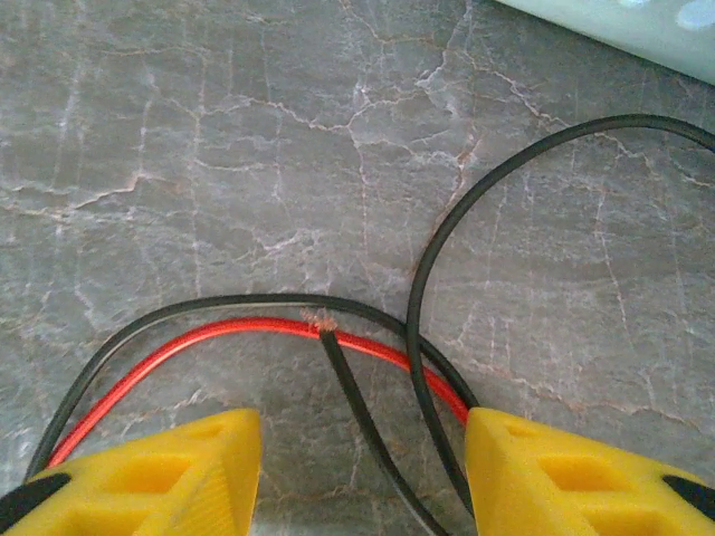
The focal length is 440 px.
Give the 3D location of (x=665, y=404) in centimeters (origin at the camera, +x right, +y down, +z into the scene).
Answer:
(7.8, 3.6, 11.1)

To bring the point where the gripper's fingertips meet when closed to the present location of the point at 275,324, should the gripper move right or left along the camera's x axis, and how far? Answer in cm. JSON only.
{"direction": "left", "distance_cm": 2.2}

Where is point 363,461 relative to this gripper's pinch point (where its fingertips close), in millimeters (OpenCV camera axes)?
(0, 14, 15)

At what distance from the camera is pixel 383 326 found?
11.1 centimetres

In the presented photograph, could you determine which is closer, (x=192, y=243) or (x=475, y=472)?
(x=475, y=472)

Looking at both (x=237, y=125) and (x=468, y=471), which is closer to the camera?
(x=468, y=471)

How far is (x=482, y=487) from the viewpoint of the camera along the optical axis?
8.3cm

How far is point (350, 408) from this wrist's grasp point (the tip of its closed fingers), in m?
0.017

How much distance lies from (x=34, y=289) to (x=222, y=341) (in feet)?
0.167

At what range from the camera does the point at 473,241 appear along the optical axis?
11.5 cm

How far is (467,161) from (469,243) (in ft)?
0.074

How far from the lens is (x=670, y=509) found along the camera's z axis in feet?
0.184

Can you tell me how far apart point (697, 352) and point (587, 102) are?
0.073 m

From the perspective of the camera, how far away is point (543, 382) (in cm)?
11.1

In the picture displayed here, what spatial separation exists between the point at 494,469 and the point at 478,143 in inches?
3.18

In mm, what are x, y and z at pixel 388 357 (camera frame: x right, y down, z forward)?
(7, 23, 109)

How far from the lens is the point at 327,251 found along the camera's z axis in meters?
0.114

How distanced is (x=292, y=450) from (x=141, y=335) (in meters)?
0.048

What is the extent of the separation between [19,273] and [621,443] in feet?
0.527

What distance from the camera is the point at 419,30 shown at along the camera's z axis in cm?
12.1

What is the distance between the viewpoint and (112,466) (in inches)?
2.62

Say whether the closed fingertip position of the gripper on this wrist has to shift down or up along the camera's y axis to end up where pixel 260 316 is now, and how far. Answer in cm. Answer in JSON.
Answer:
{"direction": "up", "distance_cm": 2.2}

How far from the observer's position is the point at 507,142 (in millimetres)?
118

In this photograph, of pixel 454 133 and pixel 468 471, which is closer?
pixel 468 471

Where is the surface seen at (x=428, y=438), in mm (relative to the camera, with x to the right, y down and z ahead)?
(17, 44, 109)
